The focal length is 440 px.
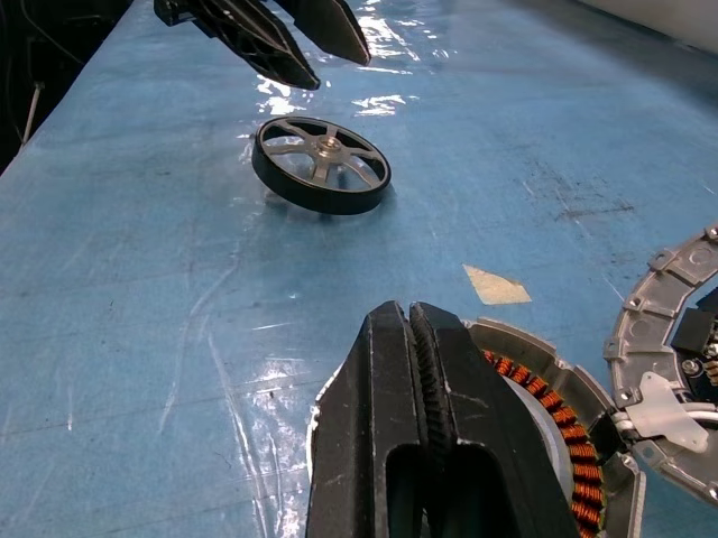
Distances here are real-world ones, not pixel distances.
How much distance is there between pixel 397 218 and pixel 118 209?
169 mm

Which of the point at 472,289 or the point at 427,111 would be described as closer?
the point at 472,289

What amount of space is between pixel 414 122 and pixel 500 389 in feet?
1.062

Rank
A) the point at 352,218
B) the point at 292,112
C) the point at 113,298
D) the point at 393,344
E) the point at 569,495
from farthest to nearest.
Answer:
1. the point at 292,112
2. the point at 352,218
3. the point at 113,298
4. the point at 569,495
5. the point at 393,344

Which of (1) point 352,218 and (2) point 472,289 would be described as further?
(1) point 352,218

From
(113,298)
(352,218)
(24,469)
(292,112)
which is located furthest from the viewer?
(292,112)

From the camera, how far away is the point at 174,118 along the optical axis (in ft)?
1.192

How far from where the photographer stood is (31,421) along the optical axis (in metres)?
0.169

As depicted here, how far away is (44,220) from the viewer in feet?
0.854

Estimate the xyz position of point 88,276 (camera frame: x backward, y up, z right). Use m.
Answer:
(-0.225, -0.002, -0.137)

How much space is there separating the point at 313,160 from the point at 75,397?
0.165 m

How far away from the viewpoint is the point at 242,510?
0.482 ft

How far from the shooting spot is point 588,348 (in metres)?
0.193

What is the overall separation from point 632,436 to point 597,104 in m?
0.355

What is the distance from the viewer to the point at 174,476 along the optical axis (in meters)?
0.154

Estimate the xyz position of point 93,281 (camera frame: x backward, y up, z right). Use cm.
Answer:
(-22.1, -0.5, -13.2)

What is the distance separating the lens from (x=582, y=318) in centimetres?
20.5

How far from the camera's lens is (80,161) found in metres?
0.310

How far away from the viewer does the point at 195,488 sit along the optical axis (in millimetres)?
152

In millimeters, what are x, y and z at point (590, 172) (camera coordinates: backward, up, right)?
(-304, 70, 164)

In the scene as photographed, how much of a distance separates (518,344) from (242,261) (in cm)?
14.3

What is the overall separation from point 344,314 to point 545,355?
90 mm

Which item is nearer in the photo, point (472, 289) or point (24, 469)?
point (24, 469)
